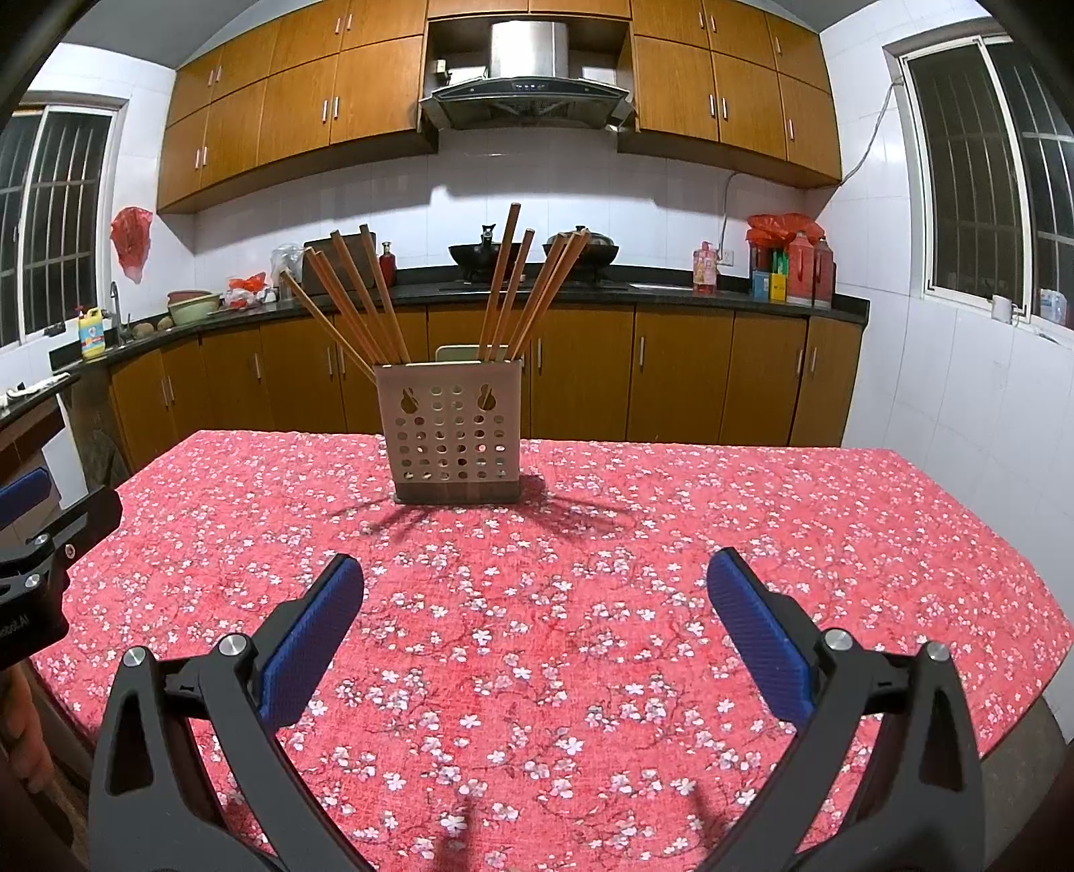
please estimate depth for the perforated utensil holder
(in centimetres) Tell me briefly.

About 36.9 cm from the camera.

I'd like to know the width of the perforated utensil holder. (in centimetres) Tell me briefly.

About 12.6 cm, judging by the image.

